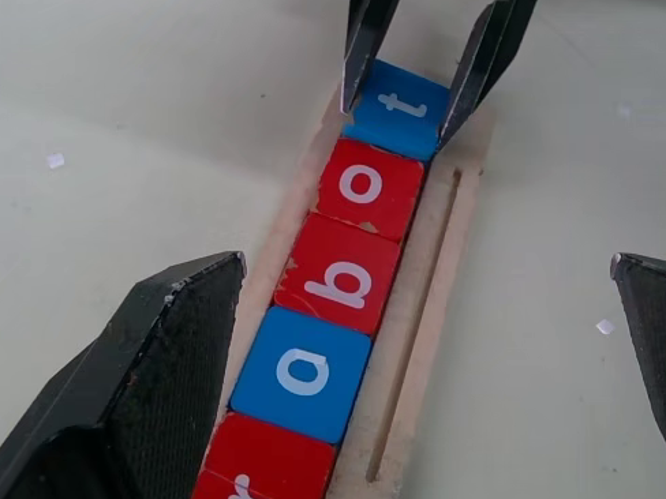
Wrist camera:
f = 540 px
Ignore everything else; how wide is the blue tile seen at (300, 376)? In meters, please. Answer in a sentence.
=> For the blue tile seen at (300, 376), the width is 0.030 m.
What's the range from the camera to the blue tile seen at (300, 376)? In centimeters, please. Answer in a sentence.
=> Looking through the camera, the blue tile seen at (300, 376) is about 14.3 cm away.
